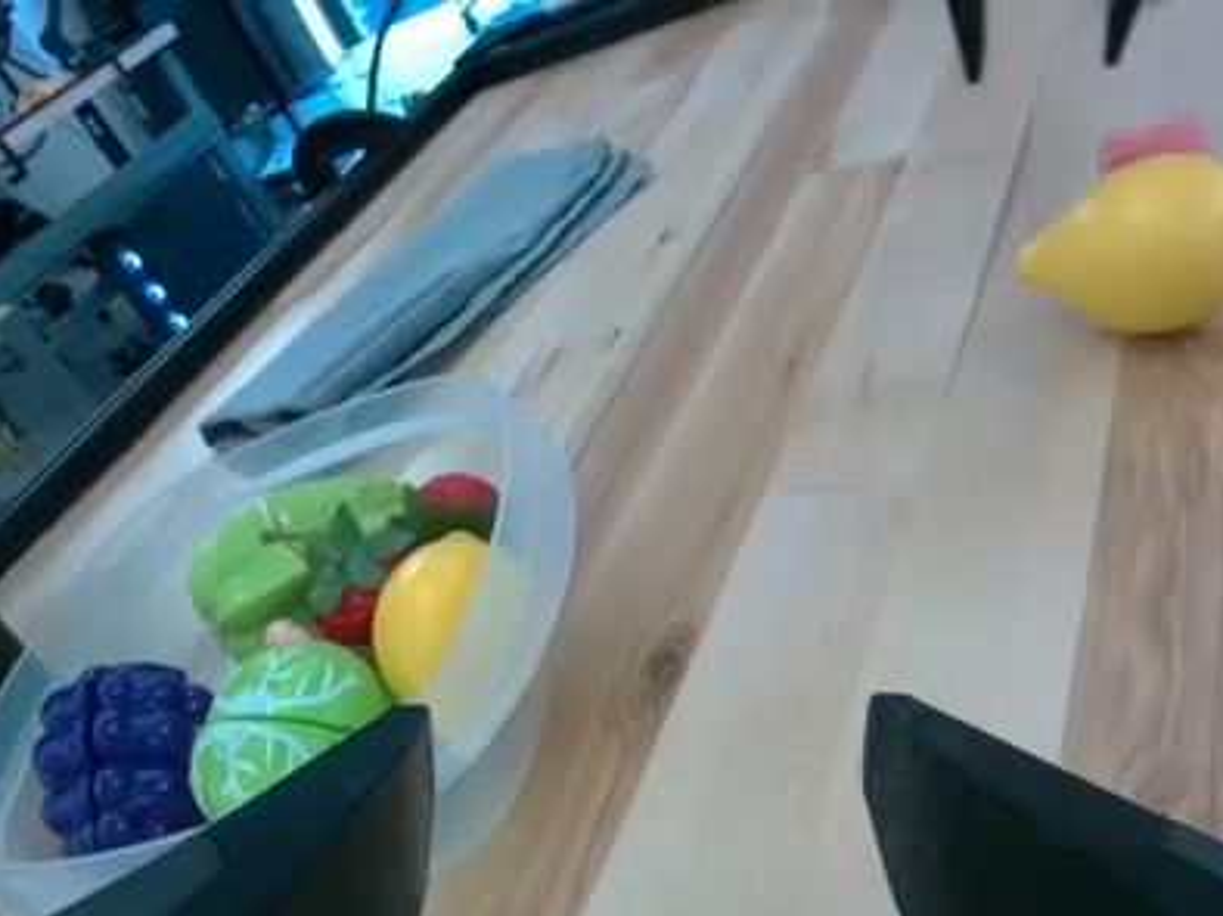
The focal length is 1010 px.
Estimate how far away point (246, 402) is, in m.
0.472
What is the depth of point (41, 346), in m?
3.261
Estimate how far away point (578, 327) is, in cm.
42.7
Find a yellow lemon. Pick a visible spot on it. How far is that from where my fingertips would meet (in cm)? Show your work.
Where the fingertips would meet: at (643, 744), depth ≈ 11.0 cm
Yellow lemon: at (1177, 231), depth ≈ 24.8 cm
Forward = object depth - fingertip depth = 24.8 - 11.0 = 13.8 cm
Right of the fingertips ≈ 14.6 cm
Down from the fingertips ≈ -10.3 cm
Total distance = sqrt(forward^2 + right^2 + down^2) = sqrt(13.8^2 + 14.6^2 + (-10.3)^2) = 22.6 cm
